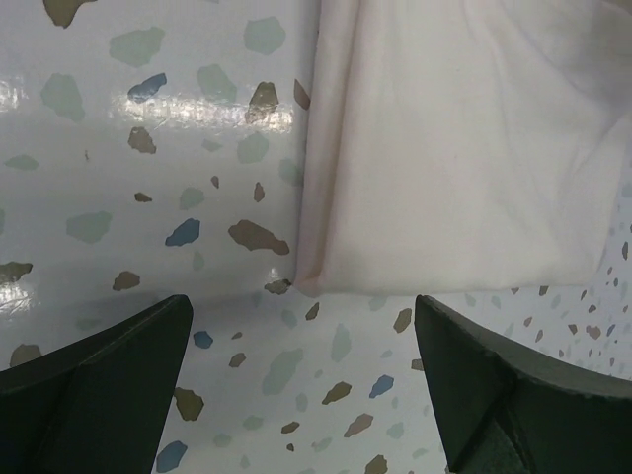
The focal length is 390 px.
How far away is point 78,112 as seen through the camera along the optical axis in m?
0.135

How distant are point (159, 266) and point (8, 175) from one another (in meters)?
0.059

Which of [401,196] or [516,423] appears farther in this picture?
[401,196]

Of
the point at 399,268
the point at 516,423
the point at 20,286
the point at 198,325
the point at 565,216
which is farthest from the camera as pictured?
the point at 565,216

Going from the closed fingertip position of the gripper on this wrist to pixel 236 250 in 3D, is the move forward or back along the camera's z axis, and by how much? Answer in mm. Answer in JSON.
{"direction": "forward", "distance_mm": 25}

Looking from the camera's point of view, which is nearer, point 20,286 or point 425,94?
point 20,286

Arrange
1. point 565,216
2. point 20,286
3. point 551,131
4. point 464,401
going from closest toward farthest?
point 464,401 → point 20,286 → point 551,131 → point 565,216

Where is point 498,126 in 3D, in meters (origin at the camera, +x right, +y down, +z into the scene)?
(0.094, -0.061, 0.205)

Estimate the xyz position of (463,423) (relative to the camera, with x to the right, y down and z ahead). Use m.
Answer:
(0.037, 0.047, 0.099)

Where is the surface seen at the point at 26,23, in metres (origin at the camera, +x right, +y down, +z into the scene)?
(-0.097, -0.071, 0.125)

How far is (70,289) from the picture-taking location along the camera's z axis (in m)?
0.144

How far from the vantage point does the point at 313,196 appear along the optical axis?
18.2 centimetres

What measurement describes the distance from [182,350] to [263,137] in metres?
0.094

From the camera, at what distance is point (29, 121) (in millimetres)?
129

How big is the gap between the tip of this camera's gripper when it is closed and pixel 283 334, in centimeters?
5.1

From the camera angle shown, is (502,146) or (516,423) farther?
(502,146)

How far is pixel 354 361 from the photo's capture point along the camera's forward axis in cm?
21.8

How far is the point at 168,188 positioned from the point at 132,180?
1.3 centimetres

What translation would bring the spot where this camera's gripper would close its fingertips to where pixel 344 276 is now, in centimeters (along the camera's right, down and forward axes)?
(1.8, -0.8, 2.8)

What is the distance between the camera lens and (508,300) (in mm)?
281

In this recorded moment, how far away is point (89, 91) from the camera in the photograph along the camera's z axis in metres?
0.136

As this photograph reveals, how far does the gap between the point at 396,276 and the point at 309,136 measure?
0.263 ft

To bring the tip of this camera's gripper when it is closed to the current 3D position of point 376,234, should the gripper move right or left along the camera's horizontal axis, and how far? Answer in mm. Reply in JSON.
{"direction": "right", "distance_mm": 34}

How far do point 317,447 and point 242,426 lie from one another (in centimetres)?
5.2

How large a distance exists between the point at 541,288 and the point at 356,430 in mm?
184

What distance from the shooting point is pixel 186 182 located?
0.157m

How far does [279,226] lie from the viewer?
18.1cm
